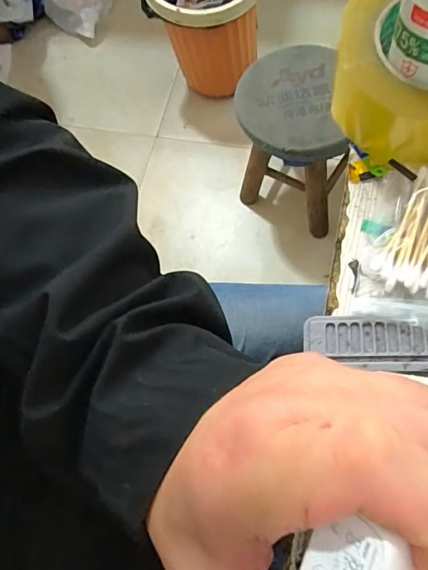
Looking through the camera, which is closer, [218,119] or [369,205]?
[369,205]

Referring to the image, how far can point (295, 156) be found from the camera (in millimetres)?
816

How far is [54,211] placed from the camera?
22.8cm

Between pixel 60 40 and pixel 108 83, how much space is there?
0.181 meters

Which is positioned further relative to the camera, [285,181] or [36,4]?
[36,4]

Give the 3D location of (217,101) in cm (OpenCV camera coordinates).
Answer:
(1.9, -52.6, 122.7)

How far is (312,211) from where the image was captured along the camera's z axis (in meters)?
0.981

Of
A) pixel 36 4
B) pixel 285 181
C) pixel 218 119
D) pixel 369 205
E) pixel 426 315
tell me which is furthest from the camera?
pixel 36 4

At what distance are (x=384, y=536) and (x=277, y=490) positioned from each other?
2.8 centimetres

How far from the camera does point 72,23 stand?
134.9 centimetres

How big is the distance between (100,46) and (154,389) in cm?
148.2

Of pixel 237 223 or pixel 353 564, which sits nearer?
pixel 353 564

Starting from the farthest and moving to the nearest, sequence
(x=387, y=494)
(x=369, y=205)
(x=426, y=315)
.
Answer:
(x=369, y=205), (x=426, y=315), (x=387, y=494)

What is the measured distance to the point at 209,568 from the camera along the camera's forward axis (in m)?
0.144

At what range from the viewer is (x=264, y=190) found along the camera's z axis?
109.8 cm

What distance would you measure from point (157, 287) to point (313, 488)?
121 millimetres

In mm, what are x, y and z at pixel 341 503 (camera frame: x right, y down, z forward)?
(31, 51, 98)

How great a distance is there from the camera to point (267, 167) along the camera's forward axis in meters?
1.006

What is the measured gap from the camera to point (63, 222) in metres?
0.225

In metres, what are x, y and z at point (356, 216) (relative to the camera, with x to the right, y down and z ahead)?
(0.088, -0.042, 0.251)

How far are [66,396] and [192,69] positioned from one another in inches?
46.30

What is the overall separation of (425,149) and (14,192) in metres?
0.227

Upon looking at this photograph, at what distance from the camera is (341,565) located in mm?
105
